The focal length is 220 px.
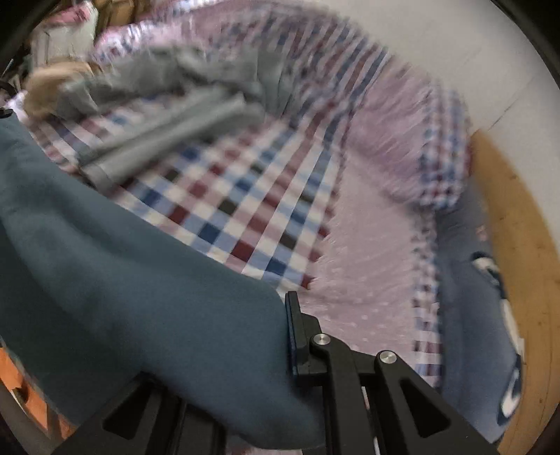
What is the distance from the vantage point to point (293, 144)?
1.397ft

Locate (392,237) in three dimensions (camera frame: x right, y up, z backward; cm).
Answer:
(25.1, 1.2, -41.8)

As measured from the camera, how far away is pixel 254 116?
15.33 inches

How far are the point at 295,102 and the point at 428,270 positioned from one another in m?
0.538

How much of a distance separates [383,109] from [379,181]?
0.250m

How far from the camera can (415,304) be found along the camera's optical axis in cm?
35.7

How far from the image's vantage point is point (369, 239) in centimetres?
38.2

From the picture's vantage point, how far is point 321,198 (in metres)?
0.374

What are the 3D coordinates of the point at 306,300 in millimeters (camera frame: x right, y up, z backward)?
(40, -75, -274)

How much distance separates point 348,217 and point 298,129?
250 millimetres

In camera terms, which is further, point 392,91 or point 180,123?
point 392,91

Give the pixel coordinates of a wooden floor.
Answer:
(522,251)

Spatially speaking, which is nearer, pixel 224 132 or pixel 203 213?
pixel 203 213

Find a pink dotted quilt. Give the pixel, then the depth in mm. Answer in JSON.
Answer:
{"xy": [371, 251], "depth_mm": 368}

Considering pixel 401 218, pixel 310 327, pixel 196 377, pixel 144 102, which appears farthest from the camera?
pixel 401 218

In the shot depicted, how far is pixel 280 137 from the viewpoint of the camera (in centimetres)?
42.0

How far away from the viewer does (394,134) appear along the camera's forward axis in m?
0.467

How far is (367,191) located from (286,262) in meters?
0.292

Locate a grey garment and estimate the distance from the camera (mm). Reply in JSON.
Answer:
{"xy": [167, 116], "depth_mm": 302}

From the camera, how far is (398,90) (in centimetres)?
47.3
